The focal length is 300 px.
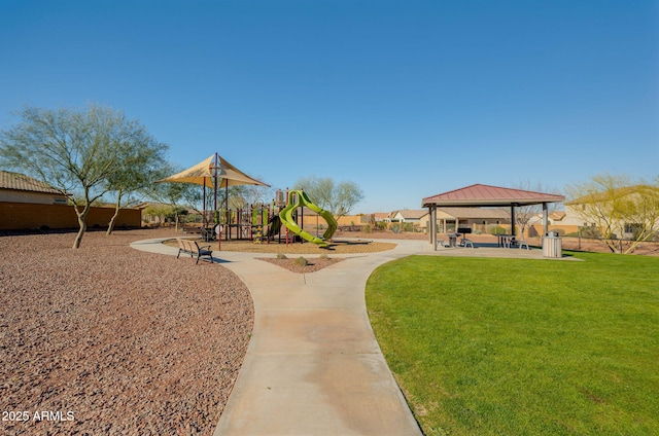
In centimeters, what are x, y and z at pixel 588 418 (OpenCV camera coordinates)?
(253, 196, 288)

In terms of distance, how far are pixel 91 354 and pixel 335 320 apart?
12.7 feet

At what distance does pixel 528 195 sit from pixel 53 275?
21.0m

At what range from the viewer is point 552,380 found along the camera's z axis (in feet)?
11.6

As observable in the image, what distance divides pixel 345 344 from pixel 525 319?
3708 millimetres

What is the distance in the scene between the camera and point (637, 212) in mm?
21141

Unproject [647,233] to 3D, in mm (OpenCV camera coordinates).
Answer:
(24438, 1228, 22703)

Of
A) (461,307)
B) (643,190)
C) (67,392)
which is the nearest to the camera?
(67,392)

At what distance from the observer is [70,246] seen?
52.8ft

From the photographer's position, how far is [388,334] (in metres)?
5.03

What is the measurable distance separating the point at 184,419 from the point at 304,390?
1234 millimetres

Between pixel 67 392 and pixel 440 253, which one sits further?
pixel 440 253

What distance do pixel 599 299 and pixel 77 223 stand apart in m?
40.1

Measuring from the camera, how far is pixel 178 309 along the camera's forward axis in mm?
6398

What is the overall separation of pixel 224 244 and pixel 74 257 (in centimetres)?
834

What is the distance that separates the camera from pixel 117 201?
26.0 m

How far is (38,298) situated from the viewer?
6.80 meters

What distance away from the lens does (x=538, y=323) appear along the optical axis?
5488 mm

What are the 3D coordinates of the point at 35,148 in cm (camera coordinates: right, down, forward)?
(-1497, -354, 1502)

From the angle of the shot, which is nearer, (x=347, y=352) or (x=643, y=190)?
(x=347, y=352)

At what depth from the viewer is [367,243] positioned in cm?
2161

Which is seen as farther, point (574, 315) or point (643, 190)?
point (643, 190)

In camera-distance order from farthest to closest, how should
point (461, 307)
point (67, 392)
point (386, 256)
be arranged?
1. point (386, 256)
2. point (461, 307)
3. point (67, 392)
